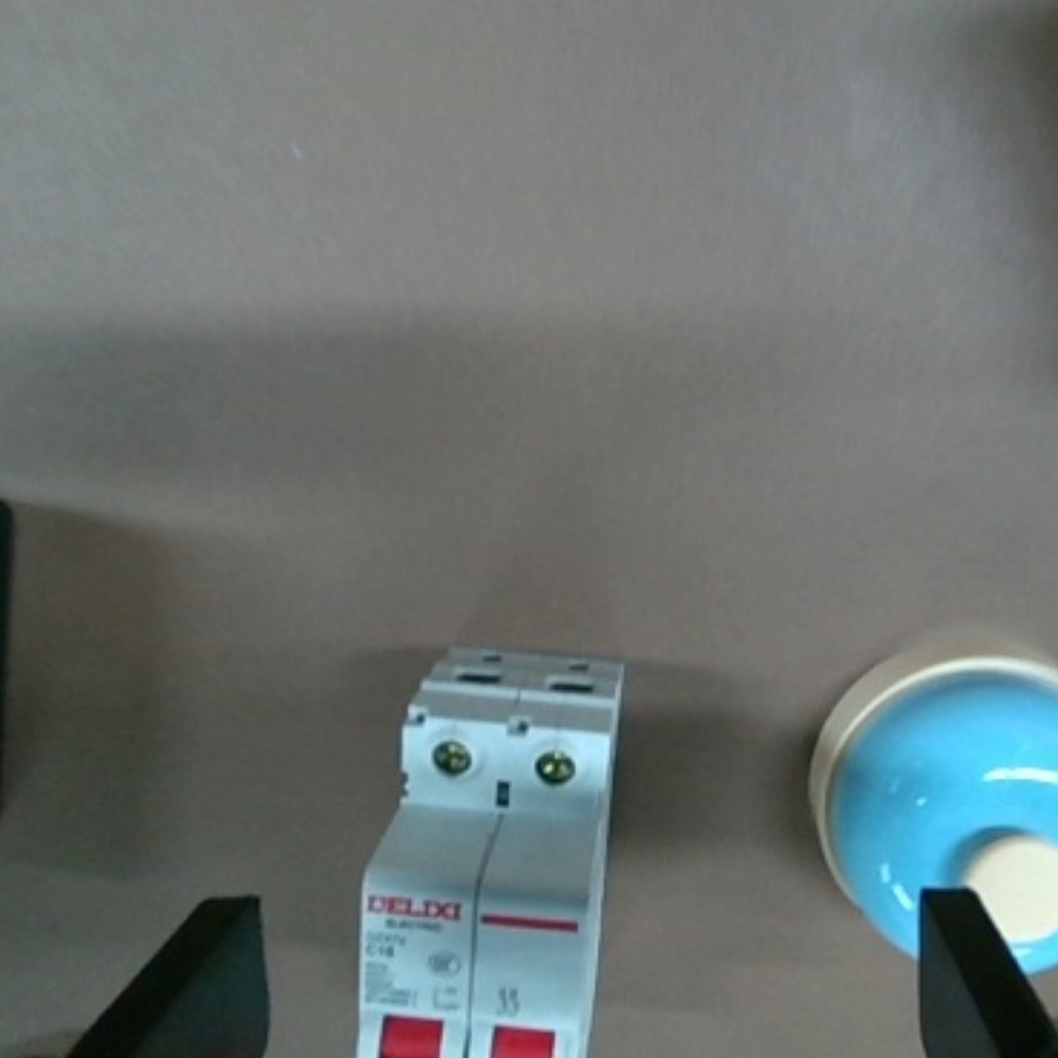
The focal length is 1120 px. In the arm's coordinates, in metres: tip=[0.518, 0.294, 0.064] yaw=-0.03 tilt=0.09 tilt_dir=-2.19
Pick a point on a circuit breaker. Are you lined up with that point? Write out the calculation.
Circuit breaker: pixel (490, 895)
Going straight down, the gripper lands at: (602, 855)
Error right in the picture ≈ -0.017 m
Error up in the picture ≈ -0.002 m
Picture right, in the arm's axes = (cos(yaw), sin(yaw)) = (cos(-0.03), sin(-0.03)) = (1.000, -0.030)
Picture up, in the arm's axes = (-sin(yaw), cos(yaw)) = (0.030, 1.000)
Move = error right × picture right + error up × picture up = -0.017 × (1.000, -0.030) + (-0.002) × (0.030, 1.000) = (-0.017, -0.001) m
Target = tip + move = (0.518, 0.294) + (-0.017, -0.001) = (0.501, 0.293) m
Length of the move = √((-0.017)² + (-0.001)²) = 0.017 m
Lined up (within 0.02 m)? 0.017 < 0.02, so yes
